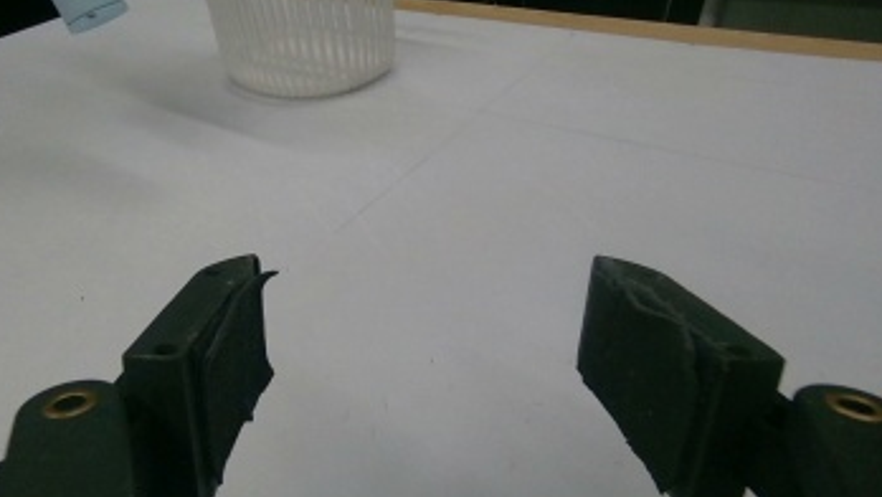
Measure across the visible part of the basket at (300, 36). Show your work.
Real size: about 11.7 cm
Edge pixels: (216, 38), (394, 38)
Size in the image = 394 - 216 = 178 px
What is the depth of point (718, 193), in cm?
24.1
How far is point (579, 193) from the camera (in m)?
0.251
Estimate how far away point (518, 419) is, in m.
0.169
